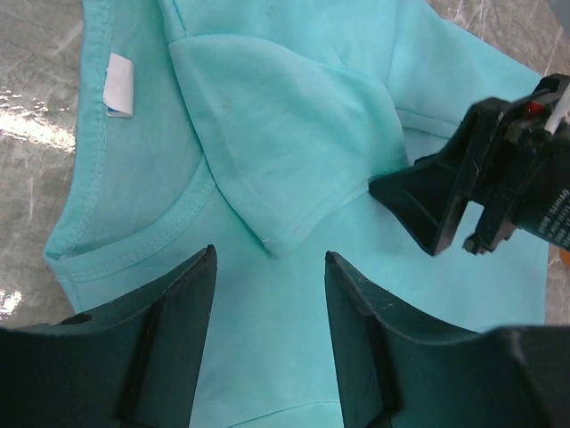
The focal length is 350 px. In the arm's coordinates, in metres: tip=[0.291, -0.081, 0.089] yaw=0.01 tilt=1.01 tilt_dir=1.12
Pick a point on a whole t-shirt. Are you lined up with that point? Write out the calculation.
Whole t-shirt: pixel (273, 104)
Going straight down, the gripper lands at: (203, 242)
Gap right in the image ≈ 0.044 m
Gap up in the image ≈ 0.089 m
Image right, in the arm's axes = (cos(yaw), sin(yaw)) = (cos(0.01), sin(0.01)) = (1.000, 0.010)
Image up, in the arm's axes = (-sin(yaw), cos(yaw)) = (-0.010, 1.000)
Move = gap right × image right + gap up × image up = 0.044 × (1.000, 0.010) + 0.089 × (-0.010, 1.000) = (0.043, 0.089) m
Goal = tip + move = (0.291, -0.081) + (0.043, 0.089) = (0.334, 0.008) m
Distance to move = √(0.043² + 0.089²) = 0.099 m
Lined up (within 0.02 m)? 0.099 ≥ 0.02, so no
